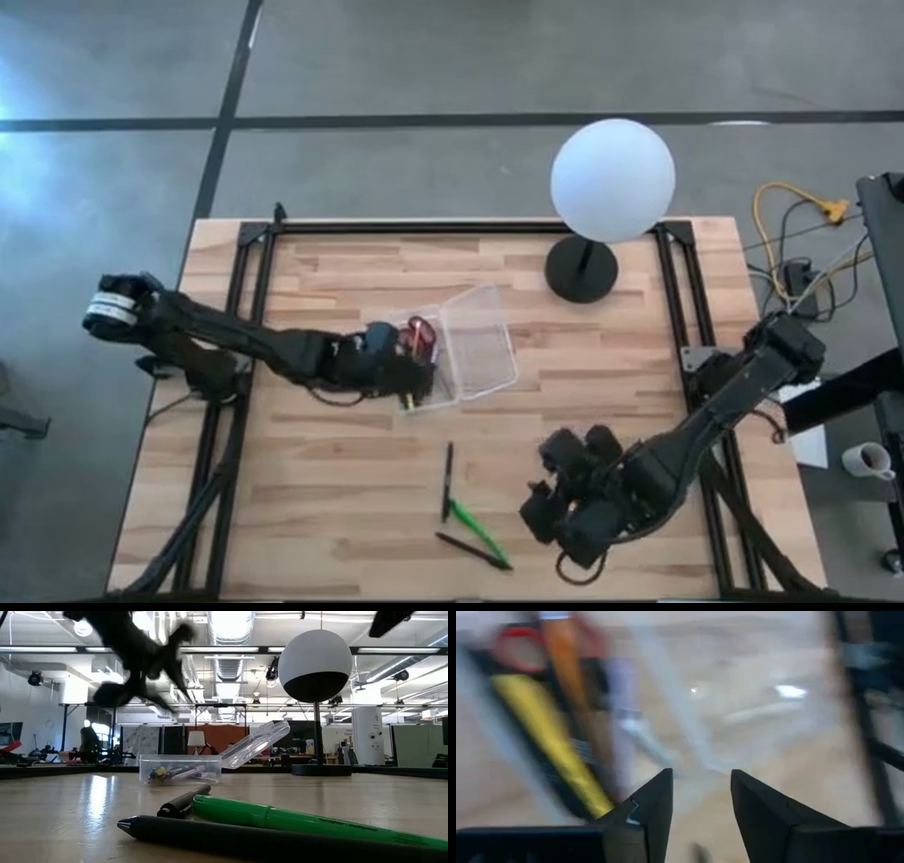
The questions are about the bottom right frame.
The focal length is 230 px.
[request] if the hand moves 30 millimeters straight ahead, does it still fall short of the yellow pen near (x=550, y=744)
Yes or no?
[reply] yes
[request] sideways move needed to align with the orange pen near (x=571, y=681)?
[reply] The TCP must translate sideways to align with the orange pen near (x=571, y=681), by 95 millimeters to the left.
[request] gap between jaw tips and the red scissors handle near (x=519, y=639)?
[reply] The red scissors handle near (x=519, y=639) sits 163 millimeters from the gripper's fingertips.
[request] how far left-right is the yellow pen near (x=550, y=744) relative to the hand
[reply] For the fingers to line up with the yellow pen near (x=550, y=744), the hand should shift 106 millimeters to the left.
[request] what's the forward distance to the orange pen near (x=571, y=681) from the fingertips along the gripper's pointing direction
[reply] In the gripper's forward direction, the gap from the tips to the orange pen near (x=571, y=681) measures 82 millimeters.
